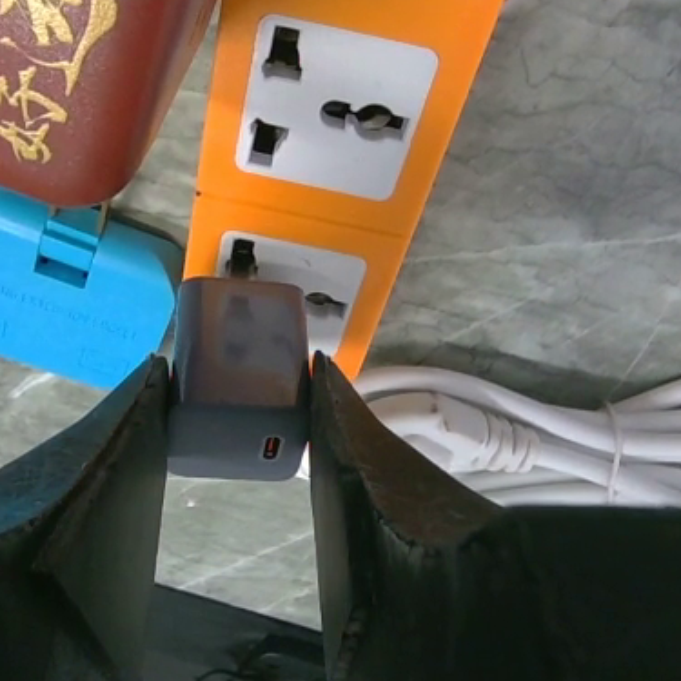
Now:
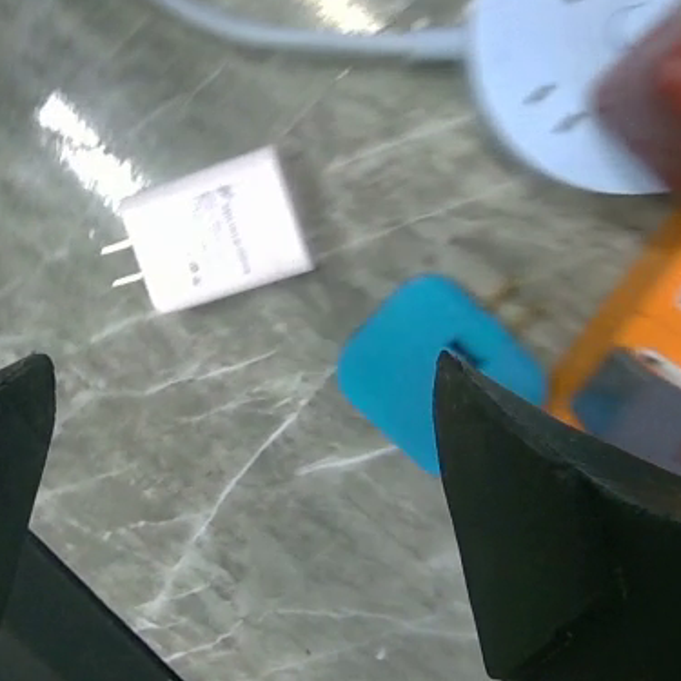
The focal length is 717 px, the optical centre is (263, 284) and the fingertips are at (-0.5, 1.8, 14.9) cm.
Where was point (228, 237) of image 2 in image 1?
out of view
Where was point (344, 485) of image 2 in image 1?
[59, 394]
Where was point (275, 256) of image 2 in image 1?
out of view
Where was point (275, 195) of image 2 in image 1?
out of view
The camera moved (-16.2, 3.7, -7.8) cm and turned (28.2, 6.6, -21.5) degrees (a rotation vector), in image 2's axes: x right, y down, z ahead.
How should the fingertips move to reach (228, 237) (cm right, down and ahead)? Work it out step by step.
In image 1: out of view, so can't triangulate
Depth by eye ≈ 24.6 cm
Right of the camera = (x - centre x) · depth / focal length = (228 - 263) · 24.6 / 717 = -1.2 cm
Down from the camera = (y - centre y) · depth / focal length = (237 - 284) · 24.6 / 717 = -1.6 cm
Offset = (right, down, depth) - fingertips = (-1.2, -1.6, 24.6) - (-0.5, 1.8, 14.9) = (-0.7, -3.4, 9.7) cm
If I closed now, would that point be between the fingertips? no
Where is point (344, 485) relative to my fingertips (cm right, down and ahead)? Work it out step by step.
In image 1: (59, 394)
Lens distortion: small
Corrected for the turn = (59, 394) rotated by (-28.2, -6.6, 21.5) degrees = (-196, 695)
Parallax in x = -196 - 344 = -540 px
Pixels from centre = -196 - 263 = -459 px
Depth = (focal length · move right - pixels from centre · move ahead) / parallax = (717 · (-16.2) - (-459) · (-7.8)) / (-540) = (-11615.4 - 3580.2) / (-540) = -15195.6 / (-540) = 28.1 cm
Right of the camera = (x - centre x) · depth / focal length = (344 - 263) · 28.1 / 717 = 3.2 cm
Down from the camera = (y - centre y) · depth / focal length = (485 - 284) · 28.1 / 717 = 7.9 cm
Offset = (right, down, depth) - fingertips = (3.2, 7.9, 28.1) - (-0.5, 1.8, 14.9) = (3.7, 6.1, 13.2) cm
If I closed now, would that point be between the fingertips? no
